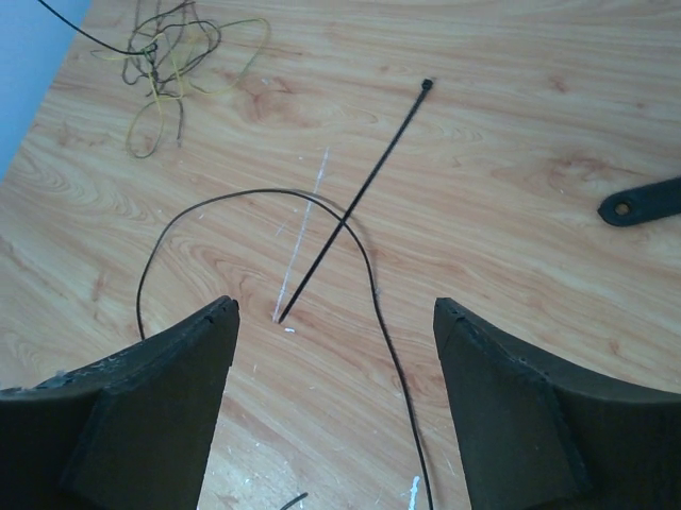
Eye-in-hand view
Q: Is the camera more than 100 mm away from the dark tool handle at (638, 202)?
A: Yes
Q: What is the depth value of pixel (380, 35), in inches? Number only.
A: 15.6
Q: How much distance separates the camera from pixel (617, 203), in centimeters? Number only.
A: 27.4
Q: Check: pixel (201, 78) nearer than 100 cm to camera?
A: Yes
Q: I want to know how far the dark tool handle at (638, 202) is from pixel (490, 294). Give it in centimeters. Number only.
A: 11.2
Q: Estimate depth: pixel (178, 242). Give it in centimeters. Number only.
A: 44.1
